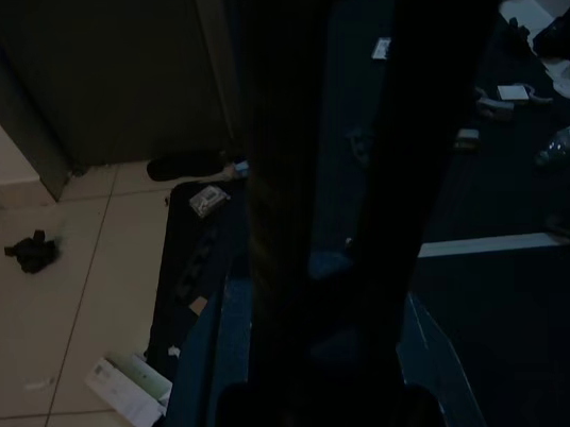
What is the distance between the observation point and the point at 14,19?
0.92 meters

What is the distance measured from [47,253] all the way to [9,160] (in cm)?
26.4

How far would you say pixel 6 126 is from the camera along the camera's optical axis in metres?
1.02

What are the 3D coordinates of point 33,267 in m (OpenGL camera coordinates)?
(-0.627, -0.133, -1.053)

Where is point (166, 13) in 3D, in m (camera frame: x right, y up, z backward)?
(-0.260, 0.438, -0.917)

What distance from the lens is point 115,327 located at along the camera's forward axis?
94.0 cm

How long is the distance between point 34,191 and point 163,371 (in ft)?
2.17

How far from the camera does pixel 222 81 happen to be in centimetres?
105.2

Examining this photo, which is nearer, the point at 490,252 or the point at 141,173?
the point at 490,252

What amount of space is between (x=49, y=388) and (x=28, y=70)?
2.400 feet

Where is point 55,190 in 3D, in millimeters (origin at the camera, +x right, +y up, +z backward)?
(-655, 66, -1205)

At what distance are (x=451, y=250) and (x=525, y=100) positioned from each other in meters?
0.60

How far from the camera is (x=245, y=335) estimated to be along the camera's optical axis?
0.242ft

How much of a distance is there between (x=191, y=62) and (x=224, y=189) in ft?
1.11

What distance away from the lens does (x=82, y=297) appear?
99.7 centimetres

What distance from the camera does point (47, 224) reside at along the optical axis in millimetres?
1158

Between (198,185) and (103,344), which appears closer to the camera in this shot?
(103,344)

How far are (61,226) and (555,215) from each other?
1.25 m

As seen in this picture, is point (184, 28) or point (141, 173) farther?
point (141, 173)

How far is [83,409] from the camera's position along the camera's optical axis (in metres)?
0.84

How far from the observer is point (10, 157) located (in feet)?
3.53
